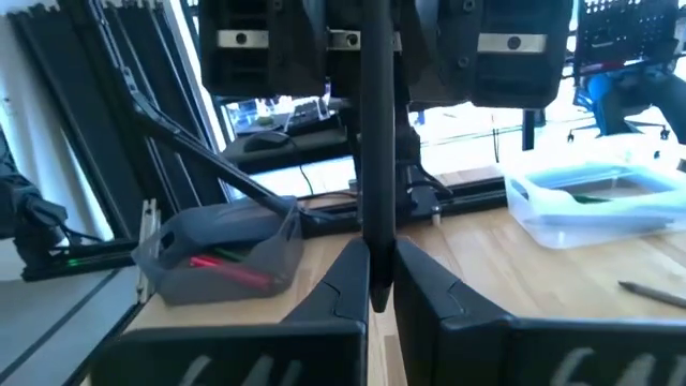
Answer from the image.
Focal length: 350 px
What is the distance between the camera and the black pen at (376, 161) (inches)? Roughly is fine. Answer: The camera is 4 inches from the black pen at (376, 161).
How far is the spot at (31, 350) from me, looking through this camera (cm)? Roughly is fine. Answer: The camera is 172 centimetres from the spot at (31, 350).
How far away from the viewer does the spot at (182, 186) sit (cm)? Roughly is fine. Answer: It's roughly 55 centimetres from the lens.
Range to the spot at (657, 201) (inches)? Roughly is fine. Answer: It's about 15 inches away.
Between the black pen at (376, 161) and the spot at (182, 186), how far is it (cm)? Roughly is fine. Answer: Around 53 centimetres.
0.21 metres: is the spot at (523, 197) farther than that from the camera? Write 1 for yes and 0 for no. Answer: 1
